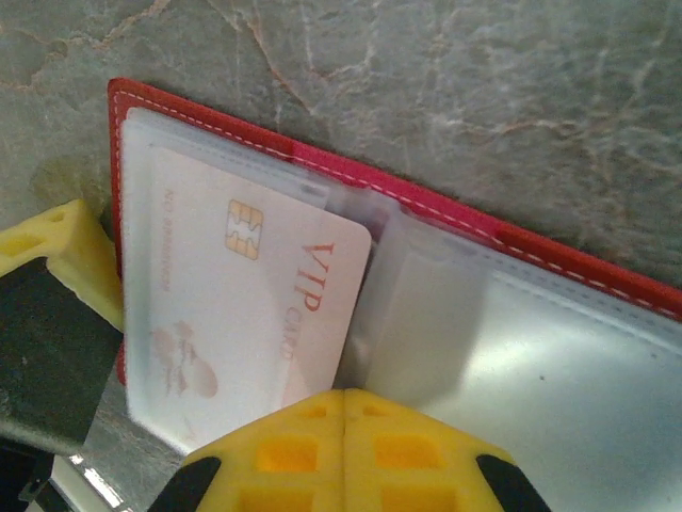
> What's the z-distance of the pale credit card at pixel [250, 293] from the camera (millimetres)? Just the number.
99
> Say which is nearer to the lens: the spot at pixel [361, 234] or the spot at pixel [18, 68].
spot at pixel [361, 234]
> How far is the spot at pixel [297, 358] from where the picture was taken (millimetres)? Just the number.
98
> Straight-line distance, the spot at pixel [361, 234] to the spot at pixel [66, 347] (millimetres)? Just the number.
84
